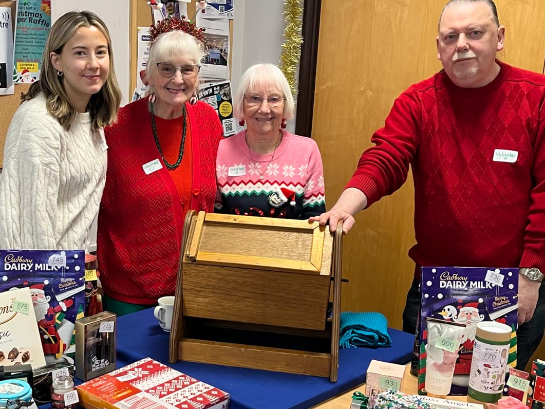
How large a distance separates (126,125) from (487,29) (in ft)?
3.80

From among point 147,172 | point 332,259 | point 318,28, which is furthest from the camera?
point 318,28

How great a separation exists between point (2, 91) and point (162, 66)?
96cm

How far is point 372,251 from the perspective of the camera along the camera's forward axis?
3625 mm

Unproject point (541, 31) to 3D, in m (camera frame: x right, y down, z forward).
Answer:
(1.05, -0.68, 3.10)

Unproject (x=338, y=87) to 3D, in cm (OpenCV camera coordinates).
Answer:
(31, -57, 370)

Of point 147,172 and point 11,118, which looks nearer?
point 147,172

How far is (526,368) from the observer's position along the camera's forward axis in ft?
8.75

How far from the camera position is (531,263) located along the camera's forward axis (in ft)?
7.70

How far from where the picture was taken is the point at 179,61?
90.4 inches

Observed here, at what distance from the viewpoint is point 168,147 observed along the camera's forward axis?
2.43 m

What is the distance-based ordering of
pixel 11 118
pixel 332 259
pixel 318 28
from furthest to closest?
1. pixel 318 28
2. pixel 11 118
3. pixel 332 259

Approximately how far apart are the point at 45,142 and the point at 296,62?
197 centimetres

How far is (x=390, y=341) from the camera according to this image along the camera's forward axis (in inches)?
88.2

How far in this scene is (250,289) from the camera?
190cm

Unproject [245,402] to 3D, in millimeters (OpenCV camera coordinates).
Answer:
(-64, 480, 1740)

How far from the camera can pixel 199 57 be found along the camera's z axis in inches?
92.5

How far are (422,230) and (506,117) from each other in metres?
0.46

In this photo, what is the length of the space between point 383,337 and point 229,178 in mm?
735

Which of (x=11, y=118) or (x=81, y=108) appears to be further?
(x=11, y=118)

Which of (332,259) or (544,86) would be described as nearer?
(332,259)

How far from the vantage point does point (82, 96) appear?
2.19 m

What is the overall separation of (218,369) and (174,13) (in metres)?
2.22
